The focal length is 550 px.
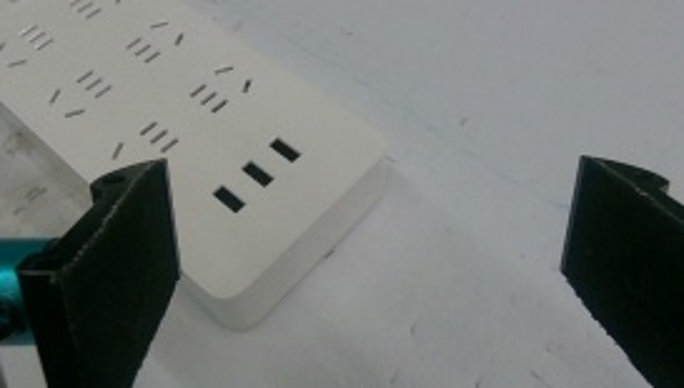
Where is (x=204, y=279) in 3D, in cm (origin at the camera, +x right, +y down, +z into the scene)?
(-4.4, 2.7, 17.2)

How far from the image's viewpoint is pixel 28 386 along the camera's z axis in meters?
0.181

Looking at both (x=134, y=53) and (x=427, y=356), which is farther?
(x=134, y=53)

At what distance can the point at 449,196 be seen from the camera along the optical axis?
223mm

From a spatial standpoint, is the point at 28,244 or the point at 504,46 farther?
the point at 504,46

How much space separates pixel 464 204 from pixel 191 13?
143 millimetres

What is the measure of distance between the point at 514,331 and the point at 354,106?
0.391 ft

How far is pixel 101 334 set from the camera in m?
0.079

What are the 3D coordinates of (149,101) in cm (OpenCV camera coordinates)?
(-7.6, -3.6, 21.3)

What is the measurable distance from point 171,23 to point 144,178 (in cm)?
16.0

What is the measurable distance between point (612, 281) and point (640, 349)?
0.48 inches

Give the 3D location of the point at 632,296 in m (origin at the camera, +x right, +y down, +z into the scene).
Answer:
(0.049, 0.018, 0.092)

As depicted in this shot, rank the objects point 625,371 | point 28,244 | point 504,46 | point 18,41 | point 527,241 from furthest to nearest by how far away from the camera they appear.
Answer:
point 504,46 → point 18,41 → point 527,241 → point 625,371 → point 28,244

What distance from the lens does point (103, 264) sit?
0.267 ft

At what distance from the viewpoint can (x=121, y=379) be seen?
84mm

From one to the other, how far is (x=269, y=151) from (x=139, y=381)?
92mm

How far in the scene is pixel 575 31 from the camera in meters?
0.276

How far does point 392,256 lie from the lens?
0.208 metres

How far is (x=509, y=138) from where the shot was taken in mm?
239

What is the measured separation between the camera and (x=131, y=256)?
0.300 ft

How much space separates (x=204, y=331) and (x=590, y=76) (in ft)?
0.676

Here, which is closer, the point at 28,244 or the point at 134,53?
the point at 28,244

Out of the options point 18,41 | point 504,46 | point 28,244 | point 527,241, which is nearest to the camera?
point 28,244
